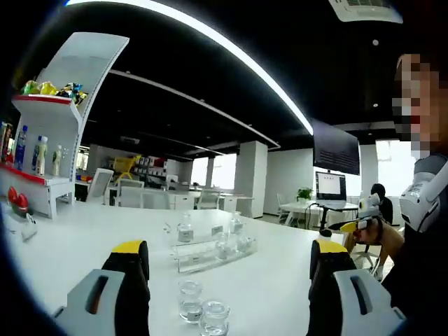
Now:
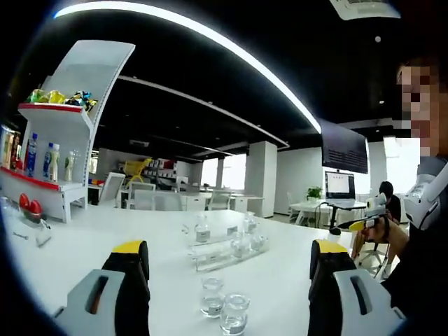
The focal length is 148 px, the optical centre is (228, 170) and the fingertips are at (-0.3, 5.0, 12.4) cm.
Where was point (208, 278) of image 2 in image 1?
[186, 282]
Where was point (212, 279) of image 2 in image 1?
[190, 283]
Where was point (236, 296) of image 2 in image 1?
[215, 303]
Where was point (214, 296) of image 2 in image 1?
[193, 301]
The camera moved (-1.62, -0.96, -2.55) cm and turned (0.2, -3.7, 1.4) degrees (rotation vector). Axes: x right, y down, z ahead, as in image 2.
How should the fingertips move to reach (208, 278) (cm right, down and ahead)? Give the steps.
Match in image 1: (186, 282)
Lens distortion: too large to triangulate
Depth by eye ≈ 21.1 cm
Right of the camera ≈ -3.5 cm
Down from the camera ≈ 19.1 cm
From the fingertips = (right, down, depth) - fingertips = (-3.5, 19.1, 21.1) - (-0.3, 5.0, 12.4) = (-3.2, 14.1, 8.7) cm
Between the fingers? no
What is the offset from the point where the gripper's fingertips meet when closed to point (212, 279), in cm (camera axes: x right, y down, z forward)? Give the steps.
Match in image 1: (190, 283)
Lens distortion: too large to triangulate
Depth by eye ≈ 20.7 cm
Right of the camera ≈ -2.8 cm
Down from the camera ≈ 19.1 cm
From the fingertips = (right, down, depth) - fingertips = (-2.8, 19.1, 20.7) - (-0.3, 5.0, 12.4) = (-2.5, 14.1, 8.3) cm
Between the fingers? no
